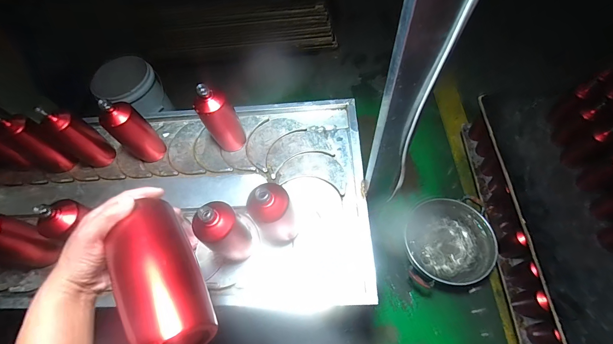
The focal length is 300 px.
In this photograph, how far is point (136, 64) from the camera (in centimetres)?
149.5

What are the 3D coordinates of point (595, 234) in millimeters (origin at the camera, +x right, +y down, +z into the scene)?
(959, 207, 981)

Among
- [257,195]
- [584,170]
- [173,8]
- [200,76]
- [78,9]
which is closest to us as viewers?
[257,195]

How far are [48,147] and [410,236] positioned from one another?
1243 mm

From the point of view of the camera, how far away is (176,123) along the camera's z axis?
2.883ft

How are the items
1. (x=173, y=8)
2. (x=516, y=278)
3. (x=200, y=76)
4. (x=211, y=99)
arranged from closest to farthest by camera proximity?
(x=211, y=99), (x=516, y=278), (x=173, y=8), (x=200, y=76)

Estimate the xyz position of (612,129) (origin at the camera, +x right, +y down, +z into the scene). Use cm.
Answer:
(98.7, -13.6, 95.2)

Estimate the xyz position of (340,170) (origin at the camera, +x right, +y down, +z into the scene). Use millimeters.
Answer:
(86, -3, 746)

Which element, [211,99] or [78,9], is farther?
[78,9]

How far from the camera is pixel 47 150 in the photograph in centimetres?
77.6

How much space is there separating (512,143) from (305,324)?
1103mm

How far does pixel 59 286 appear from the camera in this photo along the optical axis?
306 mm

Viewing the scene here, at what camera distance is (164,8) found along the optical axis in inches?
63.68

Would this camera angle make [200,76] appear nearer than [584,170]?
No

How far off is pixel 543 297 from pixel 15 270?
1469 millimetres

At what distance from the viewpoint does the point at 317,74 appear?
189.5cm

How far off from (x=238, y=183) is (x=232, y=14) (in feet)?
4.460

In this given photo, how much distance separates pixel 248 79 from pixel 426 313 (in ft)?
5.322

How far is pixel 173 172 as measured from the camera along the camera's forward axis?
0.803 metres

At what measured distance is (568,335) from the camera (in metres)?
0.851

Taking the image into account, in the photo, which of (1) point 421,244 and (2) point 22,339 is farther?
(1) point 421,244

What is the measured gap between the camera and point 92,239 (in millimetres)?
317

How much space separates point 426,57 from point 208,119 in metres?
0.517
